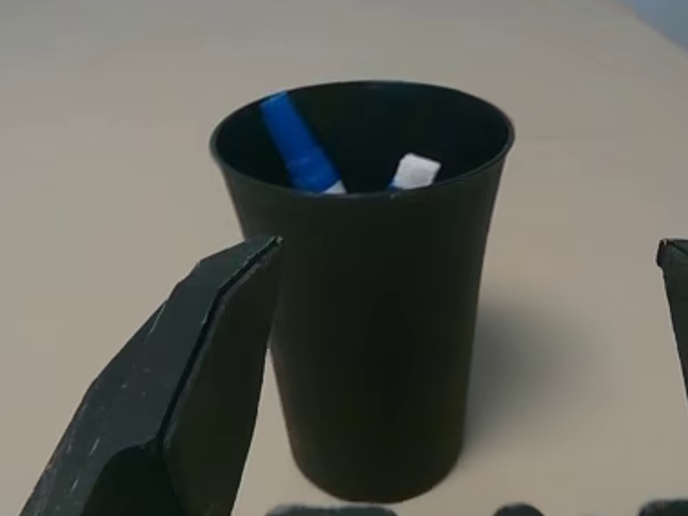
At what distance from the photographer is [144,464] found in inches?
3.16

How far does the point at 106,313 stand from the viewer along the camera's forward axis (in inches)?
12.82

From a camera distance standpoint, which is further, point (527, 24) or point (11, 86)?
point (527, 24)

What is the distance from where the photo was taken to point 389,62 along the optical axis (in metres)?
0.63

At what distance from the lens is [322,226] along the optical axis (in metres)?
0.17

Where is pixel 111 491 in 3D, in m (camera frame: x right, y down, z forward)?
(-0.024, 0.024, 0.078)

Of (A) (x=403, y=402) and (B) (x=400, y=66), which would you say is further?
(B) (x=400, y=66)

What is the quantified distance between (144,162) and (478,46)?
1.163 feet

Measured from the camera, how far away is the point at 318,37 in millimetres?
711

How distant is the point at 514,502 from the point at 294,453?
7.1 cm

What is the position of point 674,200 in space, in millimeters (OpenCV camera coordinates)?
(186, -32, 387)

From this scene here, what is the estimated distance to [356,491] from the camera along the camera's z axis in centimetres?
22.7

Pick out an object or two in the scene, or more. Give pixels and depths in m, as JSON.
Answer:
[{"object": "cup", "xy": [365, 293], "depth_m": 0.179}, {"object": "pen", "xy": [300, 149], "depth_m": 0.218}]

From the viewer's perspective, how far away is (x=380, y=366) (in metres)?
0.20

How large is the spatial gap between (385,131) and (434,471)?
10.9cm

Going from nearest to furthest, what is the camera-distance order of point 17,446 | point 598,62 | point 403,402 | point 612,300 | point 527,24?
1. point 403,402
2. point 17,446
3. point 612,300
4. point 598,62
5. point 527,24

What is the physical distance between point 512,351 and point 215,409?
0.21 metres

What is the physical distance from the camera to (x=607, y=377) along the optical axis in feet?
0.89
